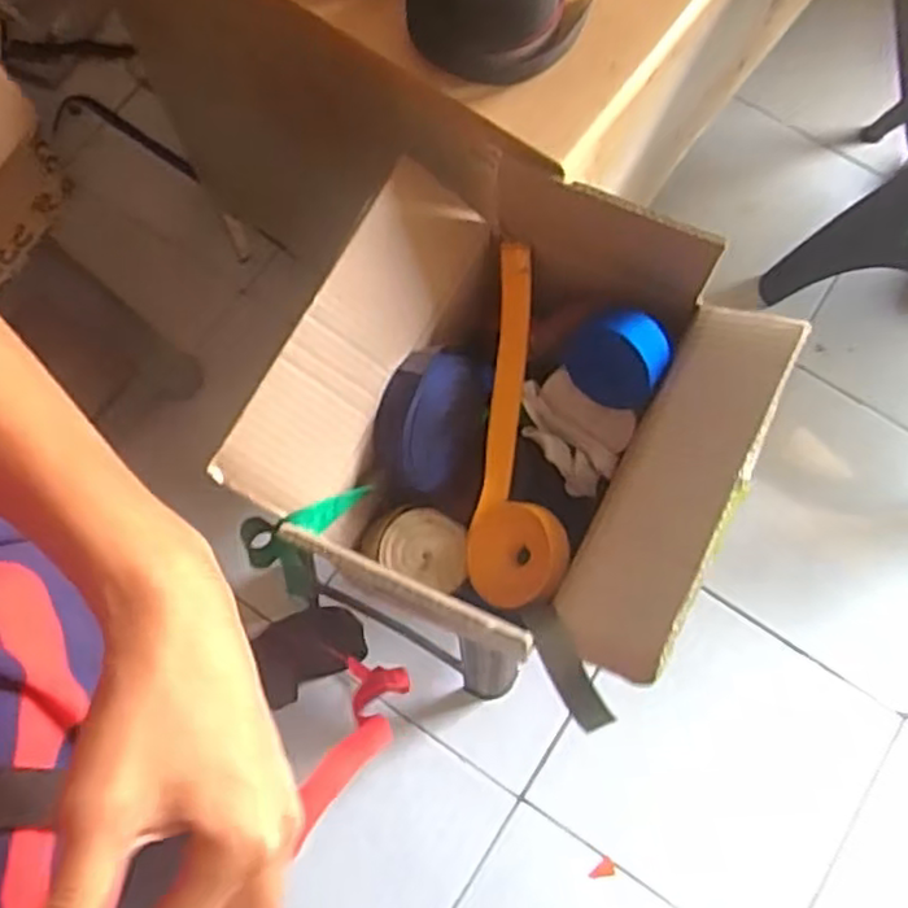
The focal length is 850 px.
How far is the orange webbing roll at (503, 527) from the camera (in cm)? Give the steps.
Edges: (517, 241), (517, 610)
Actual size ≈ 31.4 cm
Size in the image = 610 - 241 = 369 px
Distance from the camera = focal length · actual size / size in the image = 850 · 31.4 / 369 = 72.3 cm
